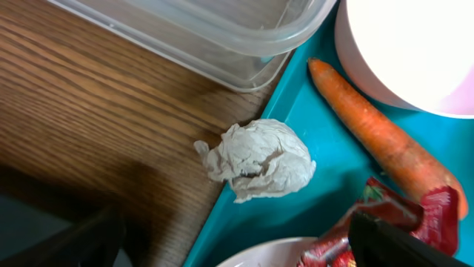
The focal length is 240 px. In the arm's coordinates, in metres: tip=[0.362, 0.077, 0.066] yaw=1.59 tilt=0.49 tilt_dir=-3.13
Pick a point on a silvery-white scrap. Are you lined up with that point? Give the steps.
Silvery-white scrap: pixel (261, 158)
Going straight down, the gripper lands at: (235, 190)
Error right in the image ~ 0.012 m
Error up in the image ~ 0.023 m
Image right, in the arm's axes = (cos(yaw), sin(yaw)) = (cos(1.59), sin(1.59)) = (-0.019, 1.000)
Image up, in the arm's axes = (-sin(yaw), cos(yaw)) = (-1.000, -0.019)
Move = error right * image right + error up * image up = 0.012 * (-0.019, 1.000) + 0.023 * (-1.000, -0.019) = (-0.023, 0.012) m
New position = tip + move = (0.362, 0.077) + (-0.023, 0.012) = (0.339, 0.089) m
Length of the move = sqrt((-0.023)**2 + 0.012**2) = 0.026 m
Lined up (within 0.02 m)? 0.026 >= 0.02, so no
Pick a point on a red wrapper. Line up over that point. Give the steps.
Red wrapper: pixel (428, 219)
Going straight down, the gripper lands at: (235, 190)
Error right in the image ~ 0.091 m
Error up in the image ~ -0.004 m
Image right, in the arm's axes = (cos(yaw), sin(yaw)) = (cos(1.59), sin(1.59)) = (-0.019, 1.000)
Image up, in the arm's axes = (-sin(yaw), cos(yaw)) = (-1.000, -0.019)
Move = error right * image right + error up * image up = 0.091 * (-0.019, 1.000) + (-0.004) * (-1.000, -0.019) = (0.002, 0.091) m
New position = tip + move = (0.362, 0.077) + (0.002, 0.091) = (0.364, 0.168) m
Length of the move = sqrt(0.002**2 + 0.091**2) = 0.091 m
Lined up before moving (within 0.02 m)? 0.091 >= 0.02, so no
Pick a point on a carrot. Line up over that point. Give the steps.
Carrot: pixel (412, 167)
Going straight down, the gripper lands at: (235, 190)
Error right in the image ~ 0.103 m
Error up in the image ~ 0.018 m
Image right, in the arm's axes = (cos(yaw), sin(yaw)) = (cos(1.59), sin(1.59)) = (-0.019, 1.000)
Image up, in the arm's axes = (-sin(yaw), cos(yaw)) = (-1.000, -0.019)
Move = error right * image right + error up * image up = 0.103 * (-0.019, 1.000) + 0.018 * (-1.000, -0.019) = (-0.020, 0.103) m
New position = tip + move = (0.362, 0.077) + (-0.020, 0.103) = (0.342, 0.180) m
Length of the move = sqrt((-0.020)**2 + 0.103**2) = 0.105 m
Lined up before moving (within 0.02 m)? 0.105 >= 0.02, so no
